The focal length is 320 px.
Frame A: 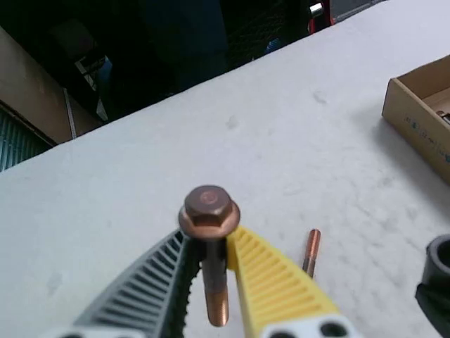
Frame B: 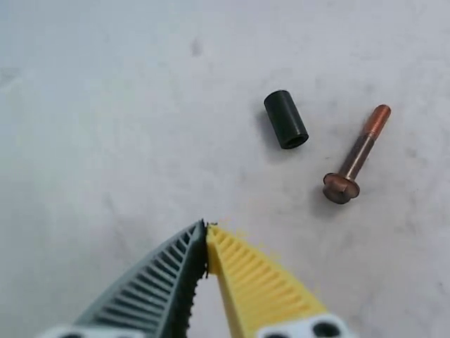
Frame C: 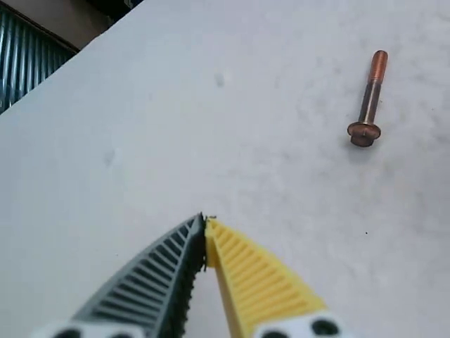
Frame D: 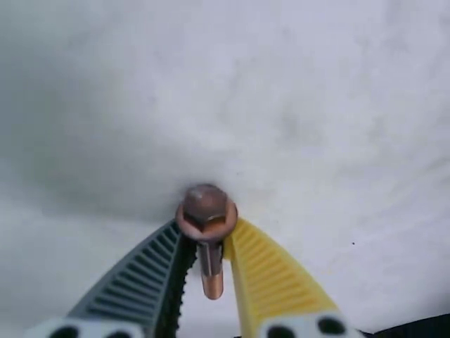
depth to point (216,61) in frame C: 13 in
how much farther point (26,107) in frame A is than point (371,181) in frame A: 36 in
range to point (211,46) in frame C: 13 in
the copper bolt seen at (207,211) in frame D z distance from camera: 4 in
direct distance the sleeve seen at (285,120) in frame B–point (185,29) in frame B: 5 in
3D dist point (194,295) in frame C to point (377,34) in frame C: 10 in
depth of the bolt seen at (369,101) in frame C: 9 in
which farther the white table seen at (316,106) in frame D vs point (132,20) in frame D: the white table seen at (316,106) in frame D
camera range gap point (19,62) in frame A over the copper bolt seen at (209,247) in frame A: 48 in
